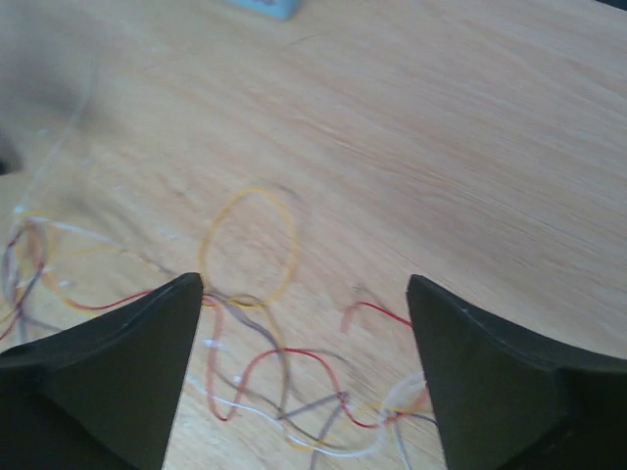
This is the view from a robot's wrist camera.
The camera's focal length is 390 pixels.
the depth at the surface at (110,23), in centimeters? around 43.2 cm
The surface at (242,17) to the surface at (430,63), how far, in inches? around 8.1 in
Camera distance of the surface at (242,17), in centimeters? around 40.8 cm
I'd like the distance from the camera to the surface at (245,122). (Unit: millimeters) around 374 mm
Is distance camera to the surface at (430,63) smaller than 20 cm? no
